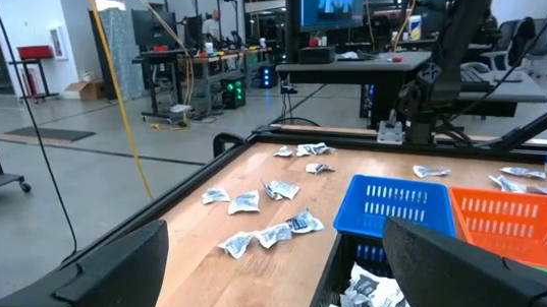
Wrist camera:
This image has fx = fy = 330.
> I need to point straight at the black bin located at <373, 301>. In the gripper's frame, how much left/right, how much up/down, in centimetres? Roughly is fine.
10 to the right, 14 down
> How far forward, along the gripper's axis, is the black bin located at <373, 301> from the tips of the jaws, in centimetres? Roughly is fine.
12
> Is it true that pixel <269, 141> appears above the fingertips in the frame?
yes
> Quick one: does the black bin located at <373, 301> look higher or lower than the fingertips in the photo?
lower
